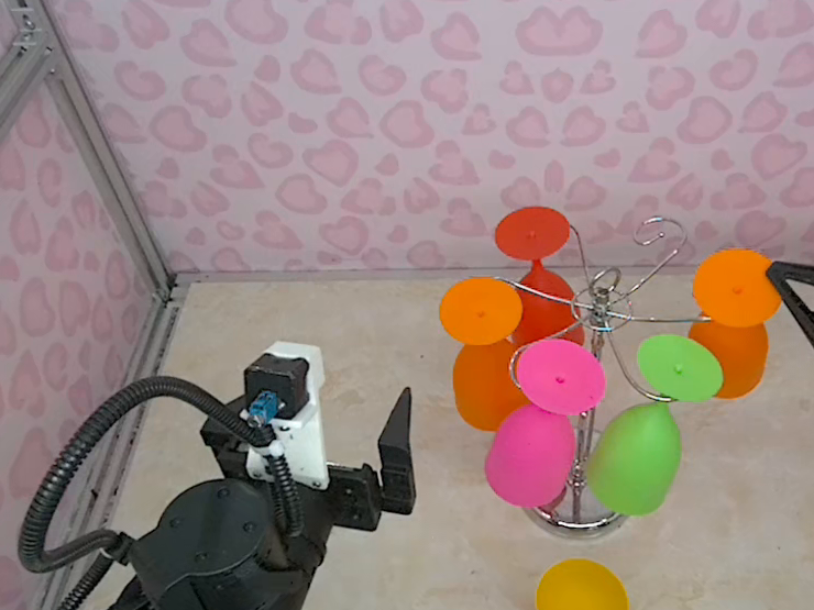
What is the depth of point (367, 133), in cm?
108.2
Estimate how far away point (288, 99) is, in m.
1.043
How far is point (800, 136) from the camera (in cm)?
109.5
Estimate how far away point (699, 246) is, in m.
1.243
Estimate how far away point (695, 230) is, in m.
1.217
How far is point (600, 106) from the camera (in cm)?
105.8
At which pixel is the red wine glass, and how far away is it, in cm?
(535, 234), 81.5 cm
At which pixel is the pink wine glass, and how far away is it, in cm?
(530, 457), 76.7 cm
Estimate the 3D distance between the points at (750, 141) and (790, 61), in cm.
11.9
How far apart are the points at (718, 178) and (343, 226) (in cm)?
53.8
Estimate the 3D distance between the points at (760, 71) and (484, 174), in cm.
37.8
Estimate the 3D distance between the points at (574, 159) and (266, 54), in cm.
41.3
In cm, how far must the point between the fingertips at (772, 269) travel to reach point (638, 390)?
16.1
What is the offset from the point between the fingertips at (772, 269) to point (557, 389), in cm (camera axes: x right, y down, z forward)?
-18.7, 10.2, -2.5
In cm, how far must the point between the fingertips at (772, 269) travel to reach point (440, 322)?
29.4
